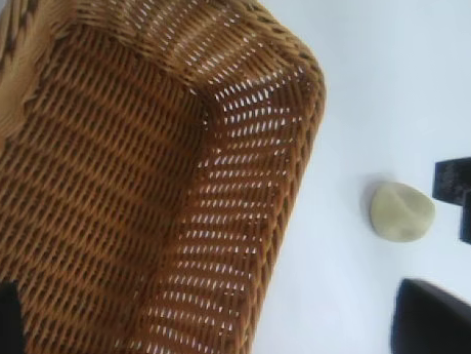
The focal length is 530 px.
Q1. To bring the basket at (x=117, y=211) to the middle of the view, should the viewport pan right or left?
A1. left

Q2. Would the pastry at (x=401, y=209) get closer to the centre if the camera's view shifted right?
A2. yes

